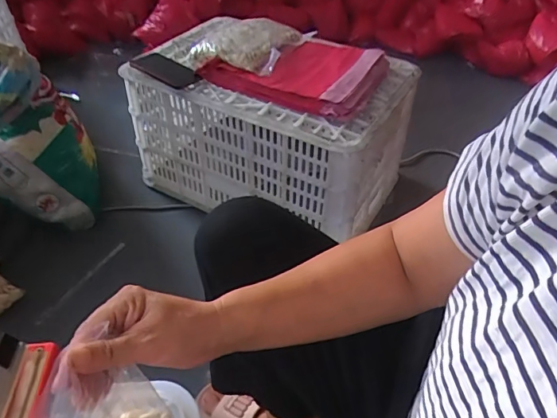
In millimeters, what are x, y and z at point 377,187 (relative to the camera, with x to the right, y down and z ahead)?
(250, -54, 1127)

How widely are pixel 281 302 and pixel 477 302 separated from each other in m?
0.159

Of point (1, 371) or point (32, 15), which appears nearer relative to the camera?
point (1, 371)

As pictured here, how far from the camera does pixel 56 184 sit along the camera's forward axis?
40.35 inches

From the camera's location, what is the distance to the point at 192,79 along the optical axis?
3.314ft

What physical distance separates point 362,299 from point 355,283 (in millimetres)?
18

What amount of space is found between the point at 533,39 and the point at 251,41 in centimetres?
118.5

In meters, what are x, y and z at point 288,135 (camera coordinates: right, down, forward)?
(0.020, -0.144, 0.879)

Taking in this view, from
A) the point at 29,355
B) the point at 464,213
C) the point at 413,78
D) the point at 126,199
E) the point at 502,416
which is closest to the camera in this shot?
the point at 502,416

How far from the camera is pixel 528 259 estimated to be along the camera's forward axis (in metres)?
0.259

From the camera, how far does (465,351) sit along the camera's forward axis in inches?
11.05

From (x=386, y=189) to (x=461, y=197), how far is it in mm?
873

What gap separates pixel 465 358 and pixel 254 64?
0.877m

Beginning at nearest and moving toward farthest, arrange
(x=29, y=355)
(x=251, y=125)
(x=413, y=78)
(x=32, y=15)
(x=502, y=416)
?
(x=502, y=416) → (x=29, y=355) → (x=251, y=125) → (x=413, y=78) → (x=32, y=15)

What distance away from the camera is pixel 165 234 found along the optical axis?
3.828 ft

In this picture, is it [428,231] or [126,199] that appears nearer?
[428,231]

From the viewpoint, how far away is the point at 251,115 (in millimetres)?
928

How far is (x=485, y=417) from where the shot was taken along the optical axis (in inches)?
10.21

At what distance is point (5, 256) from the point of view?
3.345ft

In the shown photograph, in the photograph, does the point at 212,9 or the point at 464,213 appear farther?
the point at 212,9

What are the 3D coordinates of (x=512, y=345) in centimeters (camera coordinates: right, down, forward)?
(13.2, 7.7, 25.0)

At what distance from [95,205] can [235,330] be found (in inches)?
34.45

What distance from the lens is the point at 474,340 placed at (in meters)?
0.276
